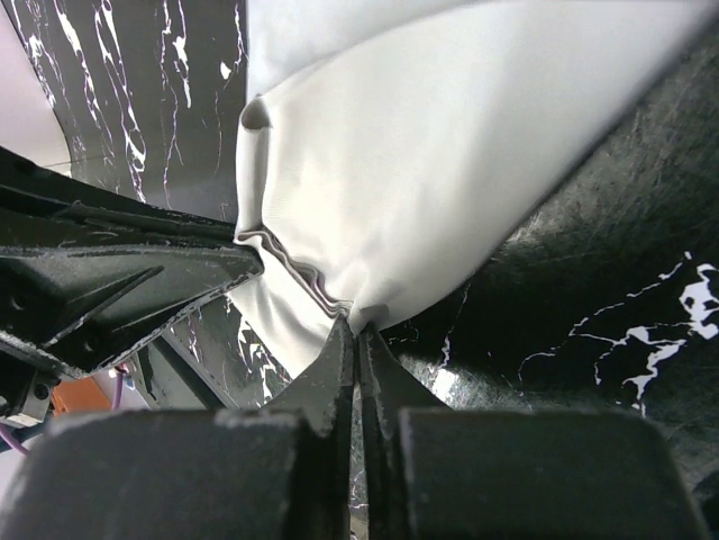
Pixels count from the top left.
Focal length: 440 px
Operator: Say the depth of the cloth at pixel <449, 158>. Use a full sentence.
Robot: As far as I can tell, the cloth at pixel <449, 158> is 9.8 cm from the camera.
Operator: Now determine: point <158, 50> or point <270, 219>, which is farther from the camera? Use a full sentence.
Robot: Comparing how far point <158, 50> and point <270, 219> are from the camera, the farther is point <158, 50>.
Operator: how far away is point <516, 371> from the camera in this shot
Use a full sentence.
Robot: The depth of point <516, 371> is 11.5 cm.
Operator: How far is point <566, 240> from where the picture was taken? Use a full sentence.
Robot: From the viewpoint of this photo, point <566, 240> is 9.3 cm away.
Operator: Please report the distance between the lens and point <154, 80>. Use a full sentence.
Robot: Point <154, 80> appears at a camera distance of 19.4 cm.
